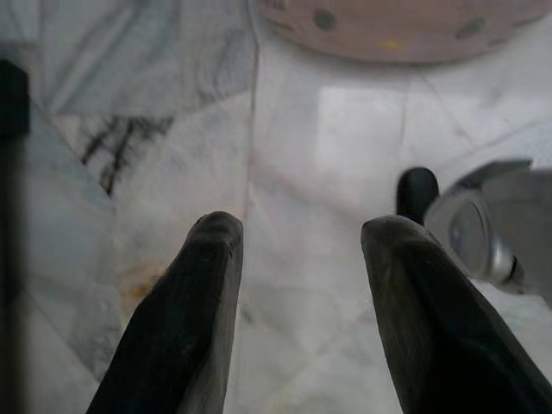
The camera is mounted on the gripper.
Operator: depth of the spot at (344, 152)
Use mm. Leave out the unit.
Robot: 623
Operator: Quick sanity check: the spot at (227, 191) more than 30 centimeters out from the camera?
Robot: yes
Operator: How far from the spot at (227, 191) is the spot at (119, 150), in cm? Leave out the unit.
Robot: 22.7
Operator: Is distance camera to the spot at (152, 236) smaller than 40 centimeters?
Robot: no
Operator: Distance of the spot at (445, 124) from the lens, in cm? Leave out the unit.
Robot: 59.4
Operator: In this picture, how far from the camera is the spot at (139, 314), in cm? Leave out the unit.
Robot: 6.0
